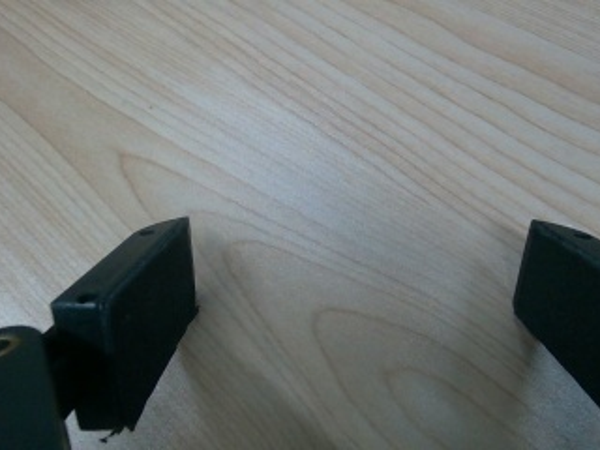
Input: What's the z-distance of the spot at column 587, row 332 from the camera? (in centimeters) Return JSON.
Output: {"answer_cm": 6.7}
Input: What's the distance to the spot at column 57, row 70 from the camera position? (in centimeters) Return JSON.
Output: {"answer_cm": 14.3}
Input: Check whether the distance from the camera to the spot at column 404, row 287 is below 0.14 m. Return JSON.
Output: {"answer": true}
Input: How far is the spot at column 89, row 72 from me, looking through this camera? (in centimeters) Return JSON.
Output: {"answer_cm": 14.2}
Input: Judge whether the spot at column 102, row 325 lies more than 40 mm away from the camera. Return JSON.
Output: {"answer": true}
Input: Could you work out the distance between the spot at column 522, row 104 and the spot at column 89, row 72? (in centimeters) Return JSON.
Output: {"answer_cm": 14.6}
